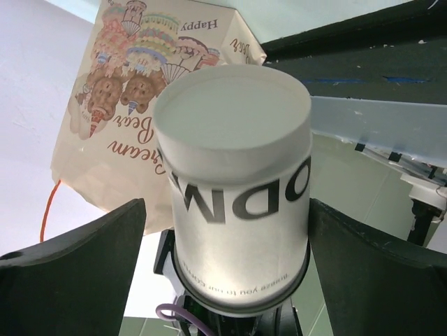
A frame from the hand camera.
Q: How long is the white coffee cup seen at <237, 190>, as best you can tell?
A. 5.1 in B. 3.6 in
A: A.
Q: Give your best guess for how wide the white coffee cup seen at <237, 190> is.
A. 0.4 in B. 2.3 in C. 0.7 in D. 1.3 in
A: B.
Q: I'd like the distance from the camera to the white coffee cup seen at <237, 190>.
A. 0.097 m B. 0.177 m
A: A.
